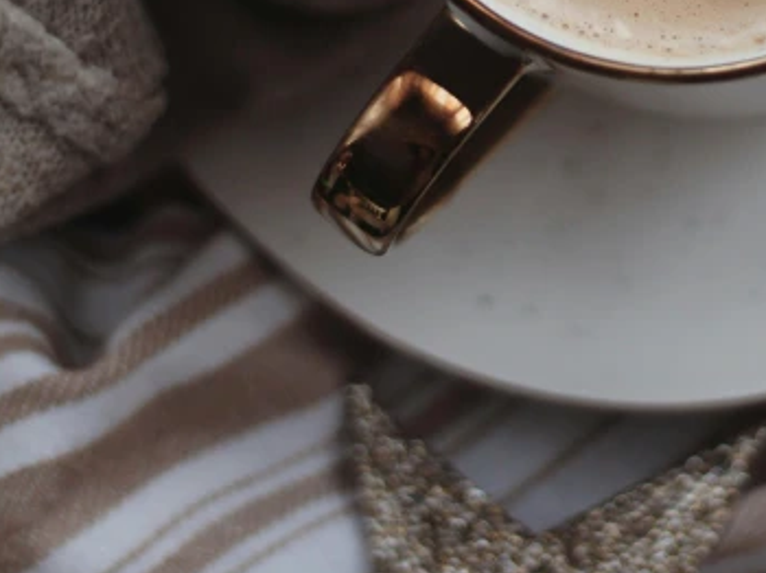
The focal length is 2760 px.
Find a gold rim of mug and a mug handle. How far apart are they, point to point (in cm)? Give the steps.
Gold rim of mug: pixel (567, 51), depth ≈ 36.6 cm
Mug handle: pixel (423, 132), depth ≈ 36.6 cm
Offset in the image plane ≈ 2.2 cm
Depth offset = 36.6 − 36.6 = 0.0 cm
Straight-line distance = √(offset in the image plane² + depth offset²) = √(2.2² + 0.0²) = 2.2 cm
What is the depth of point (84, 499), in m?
0.421
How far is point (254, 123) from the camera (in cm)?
42.1
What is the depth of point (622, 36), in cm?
39.3
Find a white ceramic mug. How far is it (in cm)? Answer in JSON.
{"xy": [517, 47], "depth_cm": 36.8}
